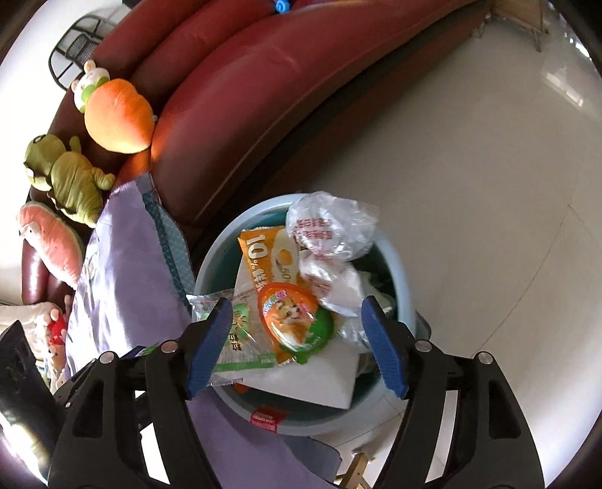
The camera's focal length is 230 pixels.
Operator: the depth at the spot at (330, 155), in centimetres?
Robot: about 58.1 centimetres
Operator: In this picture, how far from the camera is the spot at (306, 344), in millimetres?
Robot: about 162 millimetres
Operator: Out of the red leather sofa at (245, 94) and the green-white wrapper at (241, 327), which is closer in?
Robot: the green-white wrapper
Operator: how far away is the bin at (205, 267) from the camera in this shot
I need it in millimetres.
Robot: about 254 millimetres
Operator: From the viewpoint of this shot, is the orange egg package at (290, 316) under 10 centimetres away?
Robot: no
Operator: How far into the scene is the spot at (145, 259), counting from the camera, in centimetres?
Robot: about 30.6 centimetres
